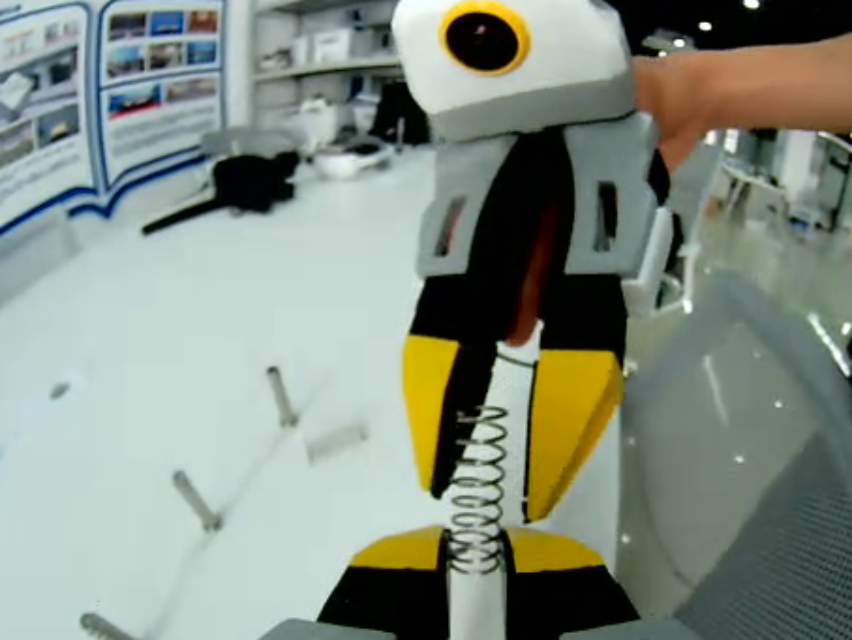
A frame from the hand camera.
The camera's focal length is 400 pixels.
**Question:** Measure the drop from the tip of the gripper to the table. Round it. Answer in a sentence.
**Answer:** The fingertips are 5 in off the table.

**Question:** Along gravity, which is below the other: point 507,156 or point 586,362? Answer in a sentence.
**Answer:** The one that's lower is point 586,362.

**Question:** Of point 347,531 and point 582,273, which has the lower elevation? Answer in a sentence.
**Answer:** The one that's lower is point 347,531.

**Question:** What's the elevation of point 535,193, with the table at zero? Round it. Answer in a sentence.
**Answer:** Relative to the table, the height of point 535,193 is 8 in.

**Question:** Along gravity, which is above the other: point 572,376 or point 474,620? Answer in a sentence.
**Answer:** The one that's higher is point 572,376.

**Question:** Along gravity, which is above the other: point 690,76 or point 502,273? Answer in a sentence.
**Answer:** Of point 690,76 and point 502,273, point 690,76 is higher.

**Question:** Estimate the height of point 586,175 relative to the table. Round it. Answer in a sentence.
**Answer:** Measured up from the table, point 586,175 is at 9 in.

